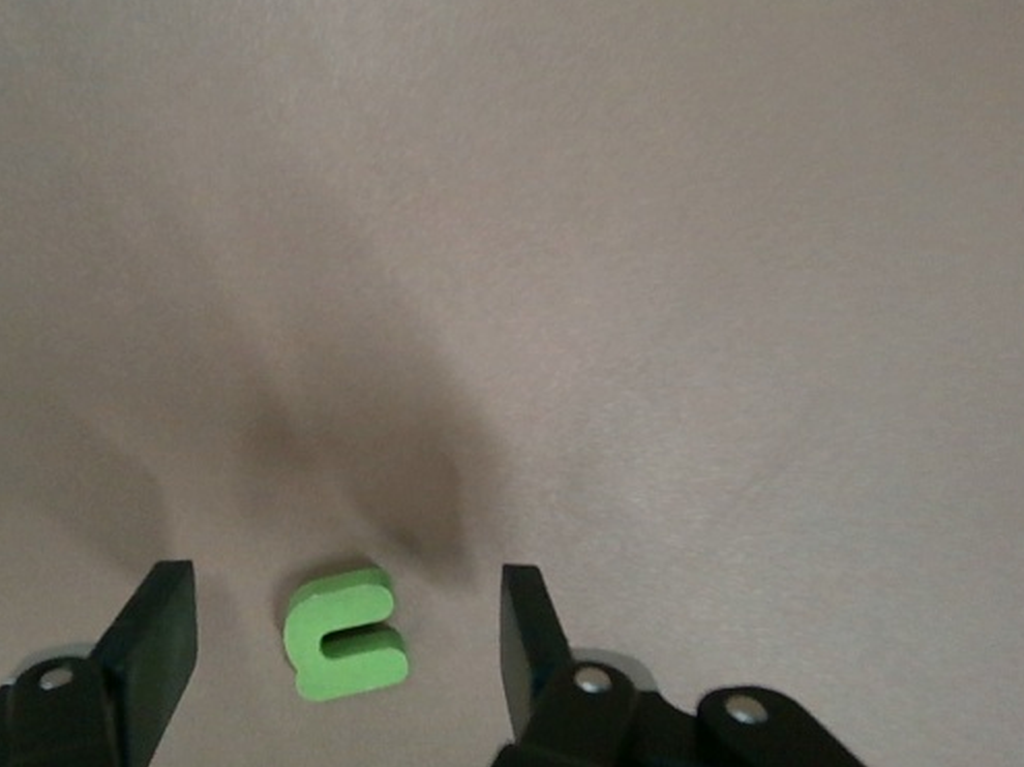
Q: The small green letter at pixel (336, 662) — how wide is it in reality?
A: about 2.1 cm
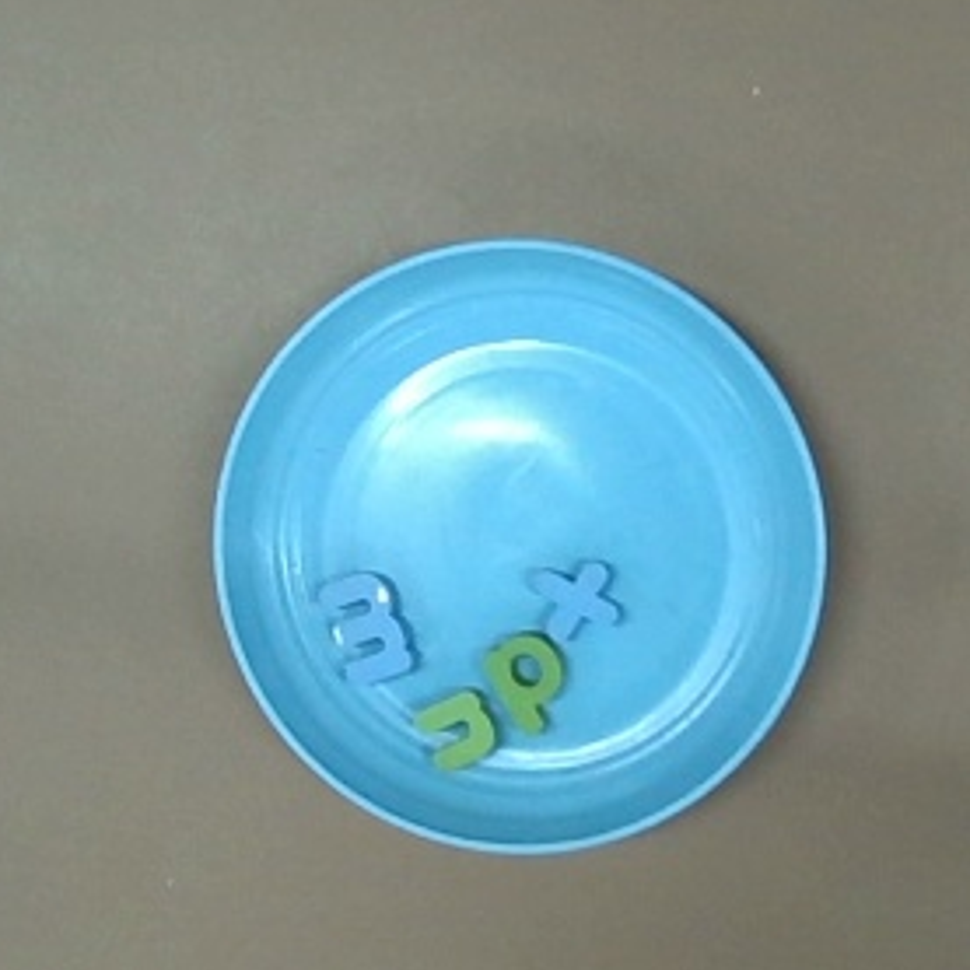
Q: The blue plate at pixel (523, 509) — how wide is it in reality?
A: about 20.0 cm
